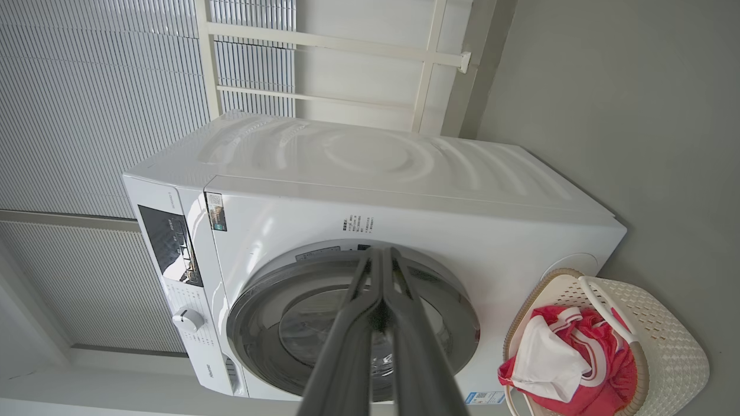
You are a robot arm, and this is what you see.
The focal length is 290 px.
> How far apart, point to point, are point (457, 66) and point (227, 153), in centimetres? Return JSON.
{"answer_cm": 104}
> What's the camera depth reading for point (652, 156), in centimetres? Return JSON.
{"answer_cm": 48}
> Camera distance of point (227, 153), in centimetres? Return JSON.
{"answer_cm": 58}
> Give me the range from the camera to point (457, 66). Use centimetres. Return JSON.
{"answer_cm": 124}
